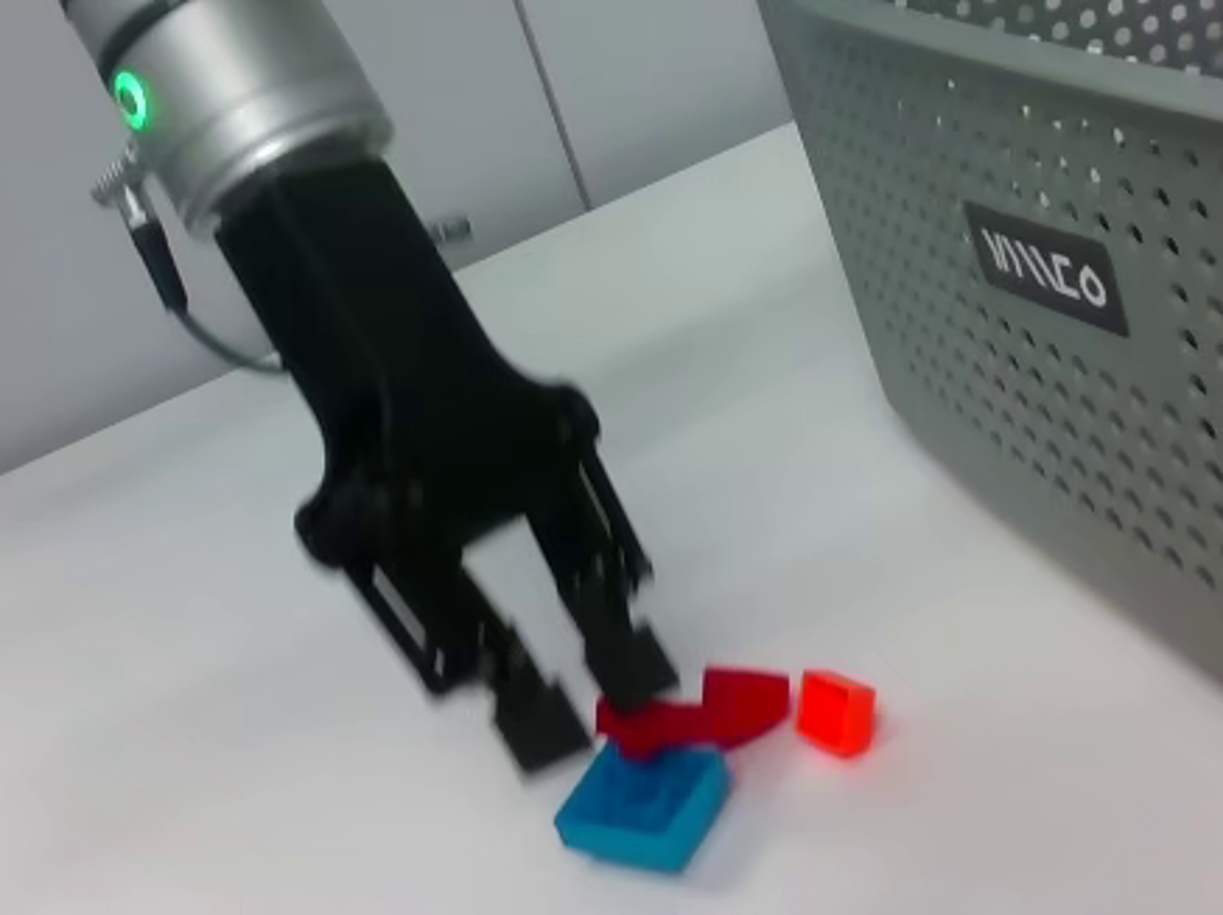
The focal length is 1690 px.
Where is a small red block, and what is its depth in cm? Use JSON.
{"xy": [835, 717], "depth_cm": 41.7}
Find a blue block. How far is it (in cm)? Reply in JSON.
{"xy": [642, 815], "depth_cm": 40.9}
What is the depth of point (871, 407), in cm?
56.5
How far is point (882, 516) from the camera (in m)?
0.506
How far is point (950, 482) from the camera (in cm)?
51.0
